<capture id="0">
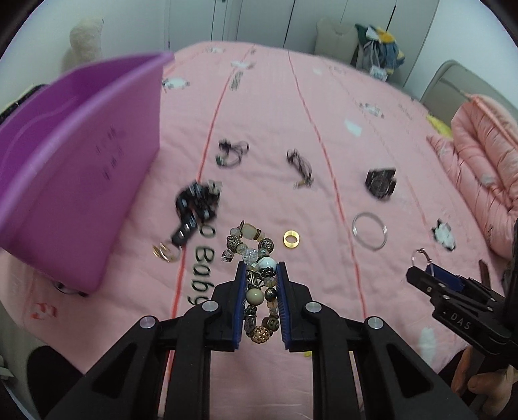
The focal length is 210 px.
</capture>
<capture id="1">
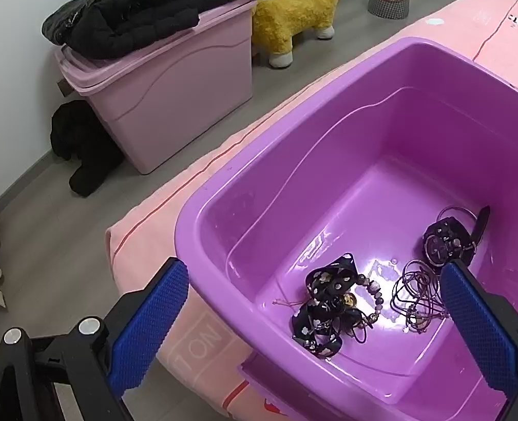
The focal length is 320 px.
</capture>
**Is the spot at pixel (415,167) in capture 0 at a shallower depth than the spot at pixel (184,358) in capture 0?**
No.

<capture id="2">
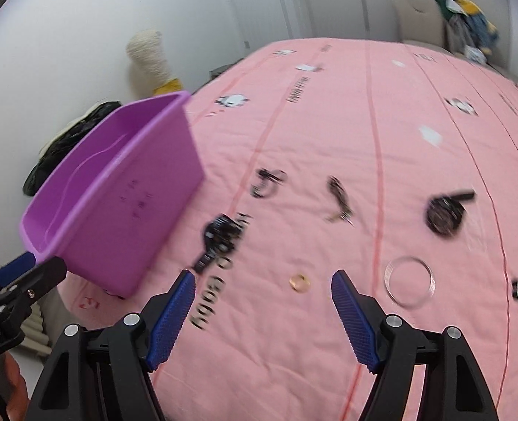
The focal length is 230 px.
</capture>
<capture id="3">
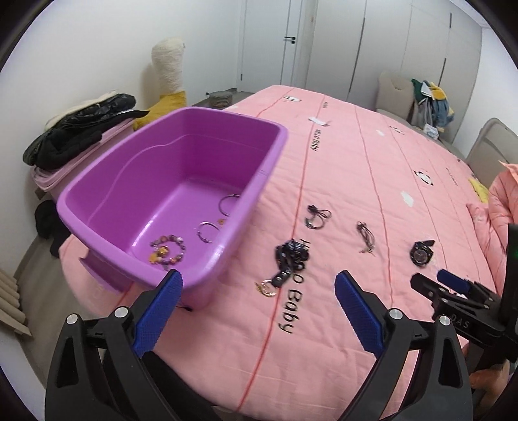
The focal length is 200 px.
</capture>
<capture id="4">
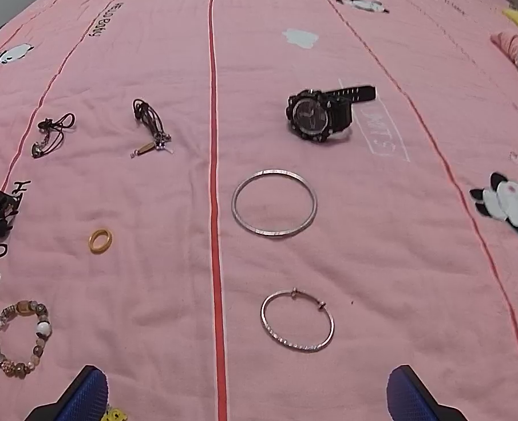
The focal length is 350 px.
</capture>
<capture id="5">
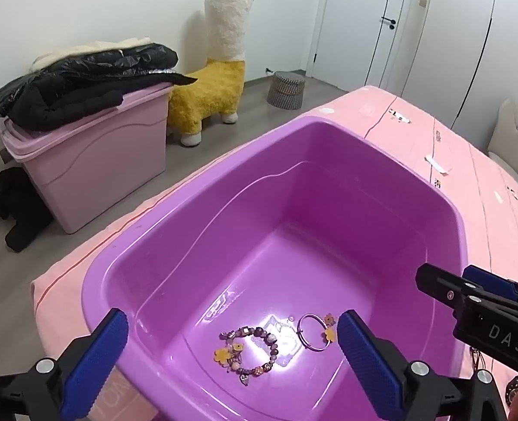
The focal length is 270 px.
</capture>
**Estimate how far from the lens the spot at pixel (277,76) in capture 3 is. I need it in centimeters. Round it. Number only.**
238

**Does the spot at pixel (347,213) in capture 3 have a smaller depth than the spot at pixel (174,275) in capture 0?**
No.

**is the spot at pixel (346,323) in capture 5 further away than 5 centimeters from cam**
Yes.

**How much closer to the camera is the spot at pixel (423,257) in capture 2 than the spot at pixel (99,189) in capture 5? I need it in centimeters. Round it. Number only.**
66

